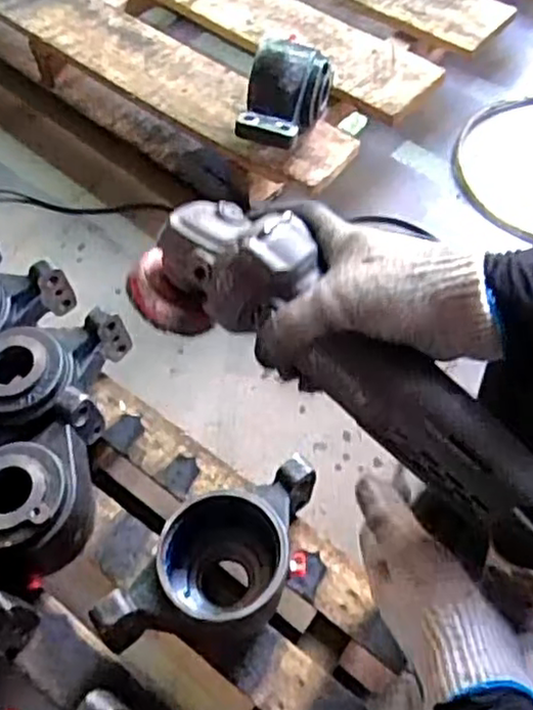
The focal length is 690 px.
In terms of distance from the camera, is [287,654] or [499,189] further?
[499,189]

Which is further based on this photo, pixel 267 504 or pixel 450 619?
pixel 267 504

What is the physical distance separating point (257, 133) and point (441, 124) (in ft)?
1.320

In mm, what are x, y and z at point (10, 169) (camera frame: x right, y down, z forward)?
(-404, -299, 1098)

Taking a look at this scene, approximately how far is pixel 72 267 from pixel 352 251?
0.725 metres

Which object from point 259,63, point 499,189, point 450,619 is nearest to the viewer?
point 450,619

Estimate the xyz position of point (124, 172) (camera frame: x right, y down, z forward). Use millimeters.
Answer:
(-225, -295, 1091)

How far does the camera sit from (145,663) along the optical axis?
745mm

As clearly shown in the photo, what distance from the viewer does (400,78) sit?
0.980 m

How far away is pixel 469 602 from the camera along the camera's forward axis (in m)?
0.413

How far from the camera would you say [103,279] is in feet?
3.310

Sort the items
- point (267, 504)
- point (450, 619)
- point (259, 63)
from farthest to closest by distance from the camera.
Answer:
1. point (259, 63)
2. point (267, 504)
3. point (450, 619)

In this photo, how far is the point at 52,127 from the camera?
109.7 cm

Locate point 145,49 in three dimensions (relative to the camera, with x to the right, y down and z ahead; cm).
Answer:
(-18.5, -47.3, 103.6)

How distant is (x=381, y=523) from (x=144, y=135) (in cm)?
83.0

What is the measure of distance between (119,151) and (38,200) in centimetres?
14.7

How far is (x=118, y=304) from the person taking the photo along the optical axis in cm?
99.1

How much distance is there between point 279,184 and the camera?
98.0cm

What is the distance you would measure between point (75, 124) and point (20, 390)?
571 mm

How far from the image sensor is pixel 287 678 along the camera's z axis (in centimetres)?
65.6

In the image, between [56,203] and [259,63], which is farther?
[56,203]

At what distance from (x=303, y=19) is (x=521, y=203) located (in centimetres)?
44.8

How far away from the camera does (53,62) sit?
43.16 inches
